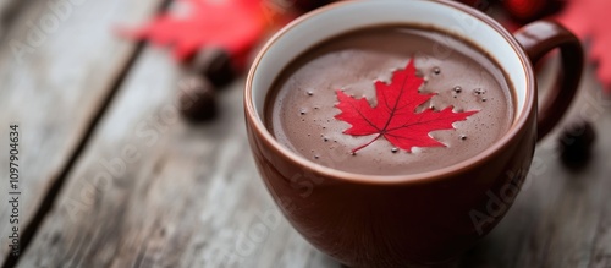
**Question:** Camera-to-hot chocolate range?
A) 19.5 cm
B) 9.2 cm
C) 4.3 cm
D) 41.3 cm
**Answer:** D) 41.3 cm

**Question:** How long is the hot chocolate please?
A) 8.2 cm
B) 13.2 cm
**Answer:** A) 8.2 cm

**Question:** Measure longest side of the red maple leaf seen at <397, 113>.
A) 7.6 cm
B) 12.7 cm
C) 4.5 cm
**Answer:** C) 4.5 cm

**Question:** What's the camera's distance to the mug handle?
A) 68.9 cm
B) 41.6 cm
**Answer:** B) 41.6 cm

